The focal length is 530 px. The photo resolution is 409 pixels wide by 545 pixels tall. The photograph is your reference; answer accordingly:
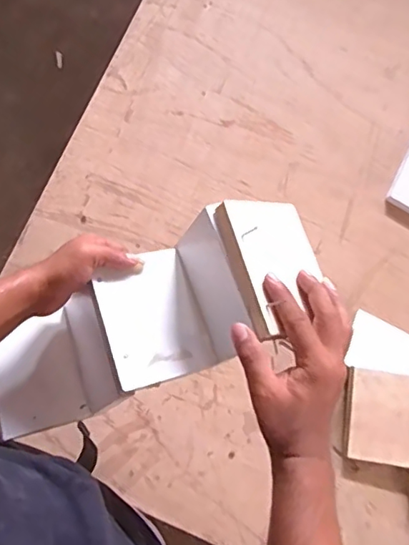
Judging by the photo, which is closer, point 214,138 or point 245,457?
point 245,457

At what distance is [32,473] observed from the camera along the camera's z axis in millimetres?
477

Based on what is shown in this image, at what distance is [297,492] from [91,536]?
16.6 cm

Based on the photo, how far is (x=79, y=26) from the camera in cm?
158.0

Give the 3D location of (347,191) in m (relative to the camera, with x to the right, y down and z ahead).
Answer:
(0.232, -0.137, 0.899)

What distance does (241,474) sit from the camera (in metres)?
0.785

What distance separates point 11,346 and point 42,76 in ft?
3.912

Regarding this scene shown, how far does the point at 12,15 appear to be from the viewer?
57.86 inches

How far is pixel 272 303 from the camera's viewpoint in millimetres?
494

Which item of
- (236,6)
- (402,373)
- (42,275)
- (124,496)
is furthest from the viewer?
(236,6)

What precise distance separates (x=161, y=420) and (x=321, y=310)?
36.2 cm

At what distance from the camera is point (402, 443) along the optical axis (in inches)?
31.77

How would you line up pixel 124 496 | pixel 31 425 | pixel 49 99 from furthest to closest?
pixel 49 99
pixel 124 496
pixel 31 425

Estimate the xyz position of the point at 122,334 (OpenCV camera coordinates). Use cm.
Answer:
(-8.6, 6.2, 55.4)

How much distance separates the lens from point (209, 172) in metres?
0.868

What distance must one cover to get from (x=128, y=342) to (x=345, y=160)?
0.544 meters

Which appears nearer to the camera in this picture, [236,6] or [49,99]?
[236,6]

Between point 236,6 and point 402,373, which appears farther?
point 236,6

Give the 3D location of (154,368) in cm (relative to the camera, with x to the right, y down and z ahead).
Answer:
(-5.2, 9.5, 55.2)

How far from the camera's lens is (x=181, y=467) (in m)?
0.773

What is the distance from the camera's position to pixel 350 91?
3.123 feet

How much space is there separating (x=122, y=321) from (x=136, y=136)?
0.408 m

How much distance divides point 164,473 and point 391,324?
0.401 metres
